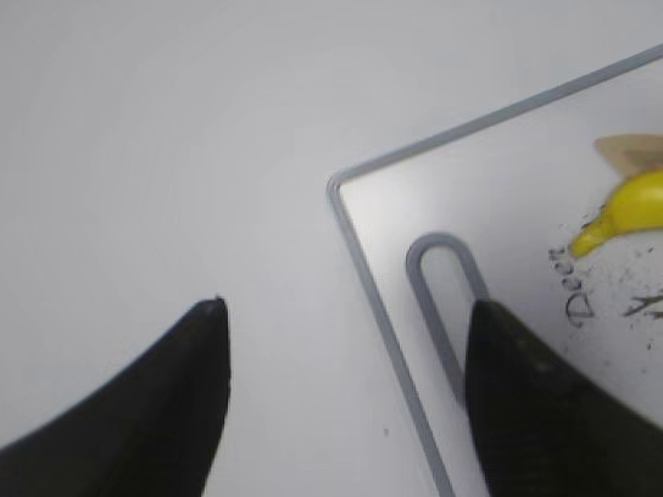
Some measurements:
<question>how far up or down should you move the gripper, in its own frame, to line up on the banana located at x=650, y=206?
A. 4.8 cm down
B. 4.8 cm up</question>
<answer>A. 4.8 cm down</answer>
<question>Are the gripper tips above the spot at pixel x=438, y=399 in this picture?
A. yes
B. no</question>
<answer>A. yes</answer>
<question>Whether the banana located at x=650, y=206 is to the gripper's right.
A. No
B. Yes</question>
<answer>B. Yes</answer>
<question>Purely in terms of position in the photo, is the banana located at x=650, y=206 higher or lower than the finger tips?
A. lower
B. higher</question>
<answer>B. higher</answer>
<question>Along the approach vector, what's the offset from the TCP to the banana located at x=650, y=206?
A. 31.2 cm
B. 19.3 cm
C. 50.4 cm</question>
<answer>B. 19.3 cm</answer>
